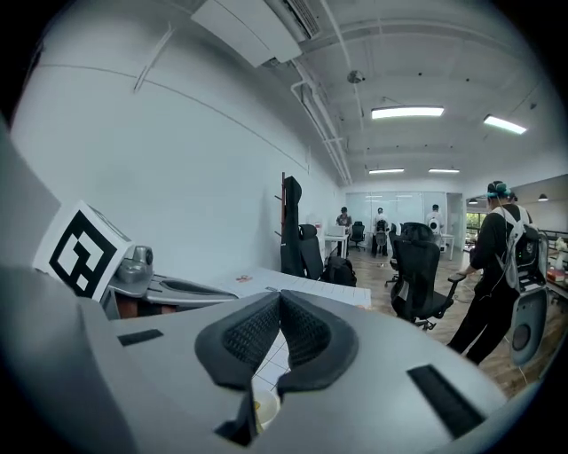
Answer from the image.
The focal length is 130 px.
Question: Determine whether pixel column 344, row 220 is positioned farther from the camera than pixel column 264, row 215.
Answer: Yes.

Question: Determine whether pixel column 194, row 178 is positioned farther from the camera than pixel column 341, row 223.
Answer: No.

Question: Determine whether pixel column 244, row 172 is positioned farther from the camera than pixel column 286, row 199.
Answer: No.

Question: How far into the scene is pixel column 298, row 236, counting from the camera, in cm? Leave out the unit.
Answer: 137

